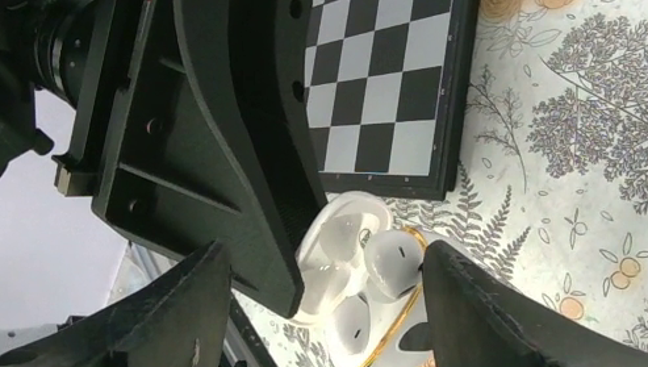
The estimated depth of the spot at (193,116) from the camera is 19.6 cm.
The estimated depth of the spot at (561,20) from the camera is 32.3 cm.
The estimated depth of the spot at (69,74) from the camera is 22.8 cm.
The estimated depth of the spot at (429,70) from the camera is 37.0 cm.
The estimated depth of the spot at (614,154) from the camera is 28.6 cm.
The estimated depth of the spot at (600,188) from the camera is 28.9 cm.
